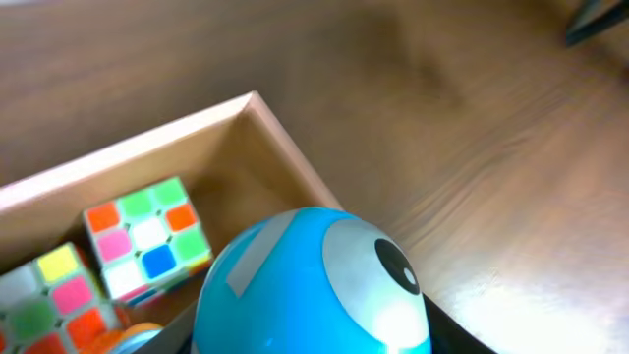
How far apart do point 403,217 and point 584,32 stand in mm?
215

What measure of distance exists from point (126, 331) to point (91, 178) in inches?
3.13

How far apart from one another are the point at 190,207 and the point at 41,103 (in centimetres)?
18.3

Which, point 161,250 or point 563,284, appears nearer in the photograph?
point 161,250

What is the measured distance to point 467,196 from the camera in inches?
13.57

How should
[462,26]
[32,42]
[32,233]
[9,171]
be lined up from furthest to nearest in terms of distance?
[462,26], [32,42], [9,171], [32,233]

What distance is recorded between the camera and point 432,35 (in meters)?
0.46

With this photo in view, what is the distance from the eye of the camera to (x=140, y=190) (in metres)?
0.20

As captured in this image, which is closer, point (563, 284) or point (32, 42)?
point (32, 42)

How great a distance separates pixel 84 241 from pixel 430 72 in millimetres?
415

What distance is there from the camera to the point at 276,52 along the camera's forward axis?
36.3cm

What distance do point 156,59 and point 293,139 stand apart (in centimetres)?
15.8

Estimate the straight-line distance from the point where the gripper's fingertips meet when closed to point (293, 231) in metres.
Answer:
0.04

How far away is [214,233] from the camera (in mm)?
257

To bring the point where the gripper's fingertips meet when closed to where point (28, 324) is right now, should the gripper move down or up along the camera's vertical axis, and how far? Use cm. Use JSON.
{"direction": "down", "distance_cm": 3.9}

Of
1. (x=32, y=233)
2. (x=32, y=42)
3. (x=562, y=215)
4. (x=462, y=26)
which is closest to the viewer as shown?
(x=32, y=233)

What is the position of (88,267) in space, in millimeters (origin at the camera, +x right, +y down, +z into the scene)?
(-129, 51, 179)

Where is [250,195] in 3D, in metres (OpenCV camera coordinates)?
(-0.058, 0.015, 0.280)

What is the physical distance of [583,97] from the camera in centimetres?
49.6

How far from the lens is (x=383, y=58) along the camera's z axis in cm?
40.8

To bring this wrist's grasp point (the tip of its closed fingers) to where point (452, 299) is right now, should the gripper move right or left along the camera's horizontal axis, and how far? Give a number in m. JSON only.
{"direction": "right", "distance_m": 0.125}

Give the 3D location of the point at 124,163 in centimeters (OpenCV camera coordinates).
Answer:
(-10.4, -0.8, 17.3)

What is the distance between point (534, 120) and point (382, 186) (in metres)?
0.27

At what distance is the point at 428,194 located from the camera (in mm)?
332

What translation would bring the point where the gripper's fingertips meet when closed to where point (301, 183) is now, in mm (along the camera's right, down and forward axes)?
(-8, -30, 99)

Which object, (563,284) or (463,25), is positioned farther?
(463,25)

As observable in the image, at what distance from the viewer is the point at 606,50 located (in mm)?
586
